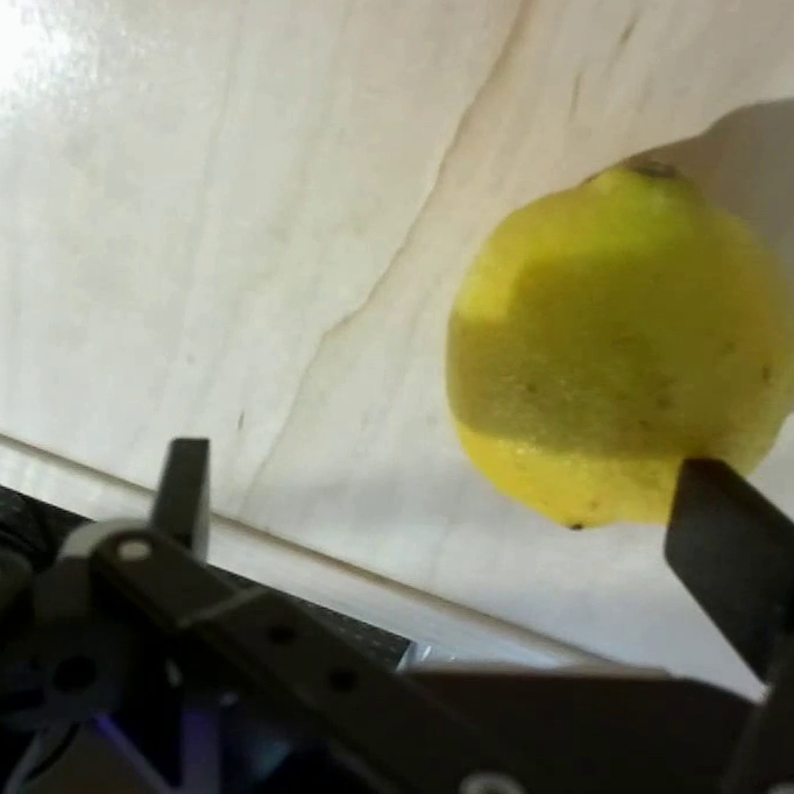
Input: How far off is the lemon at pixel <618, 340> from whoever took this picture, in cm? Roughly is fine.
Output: Around 16 cm.
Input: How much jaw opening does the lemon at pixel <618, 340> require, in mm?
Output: Looks like 69 mm.
